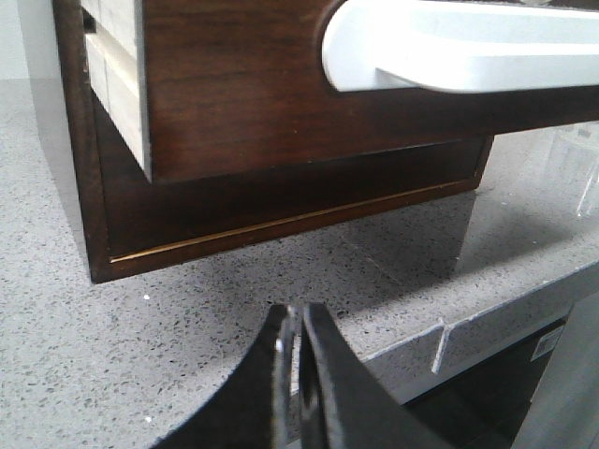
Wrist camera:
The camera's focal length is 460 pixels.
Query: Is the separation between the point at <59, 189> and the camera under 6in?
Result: No.
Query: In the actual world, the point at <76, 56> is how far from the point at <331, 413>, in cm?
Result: 20.8cm.
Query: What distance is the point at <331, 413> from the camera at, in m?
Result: 0.069m.
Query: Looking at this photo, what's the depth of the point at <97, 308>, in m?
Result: 0.257m.
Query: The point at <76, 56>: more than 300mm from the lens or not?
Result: No.
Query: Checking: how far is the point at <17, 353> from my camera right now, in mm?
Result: 225mm.
